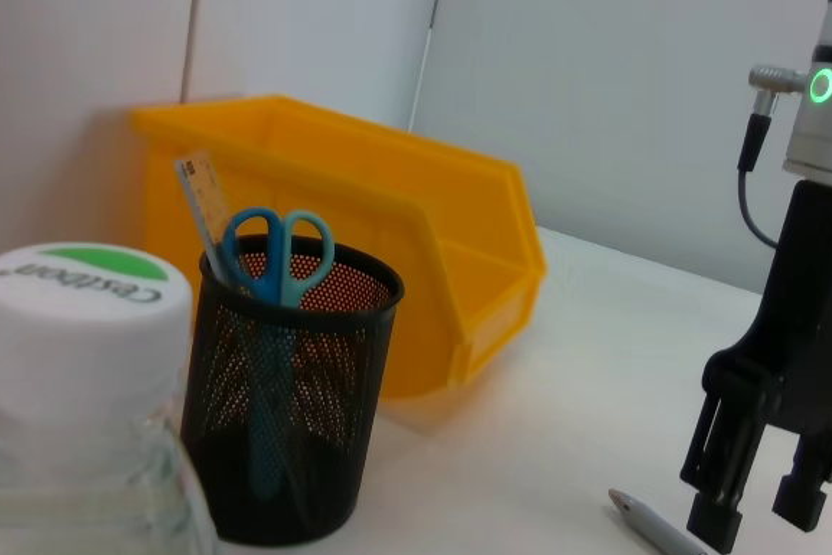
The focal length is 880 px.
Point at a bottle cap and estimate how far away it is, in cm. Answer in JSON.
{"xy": [75, 303], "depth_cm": 13.4}
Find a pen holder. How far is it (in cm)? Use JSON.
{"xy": [286, 417], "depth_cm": 33.5}
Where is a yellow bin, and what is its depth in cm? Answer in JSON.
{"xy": [417, 244], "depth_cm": 43.4}
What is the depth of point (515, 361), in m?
0.566
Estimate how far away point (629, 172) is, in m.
0.880
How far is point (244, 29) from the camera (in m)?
0.595
